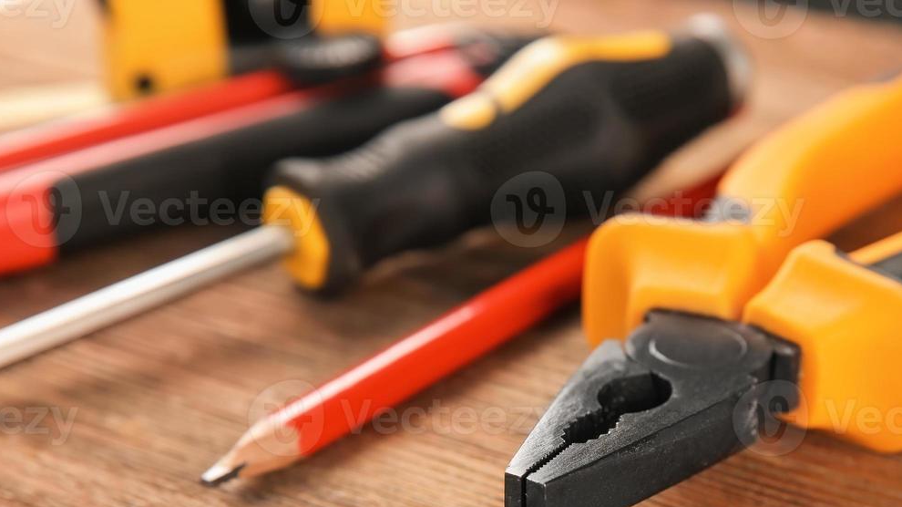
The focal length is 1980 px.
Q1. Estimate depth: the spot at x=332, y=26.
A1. 47.5cm

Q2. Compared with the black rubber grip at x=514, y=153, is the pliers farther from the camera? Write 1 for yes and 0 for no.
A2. 0

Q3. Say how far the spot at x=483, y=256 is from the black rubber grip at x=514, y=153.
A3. 2.5cm

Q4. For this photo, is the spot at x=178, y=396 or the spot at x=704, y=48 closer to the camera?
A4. the spot at x=178, y=396

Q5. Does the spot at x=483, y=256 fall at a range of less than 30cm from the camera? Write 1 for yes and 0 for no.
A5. 0

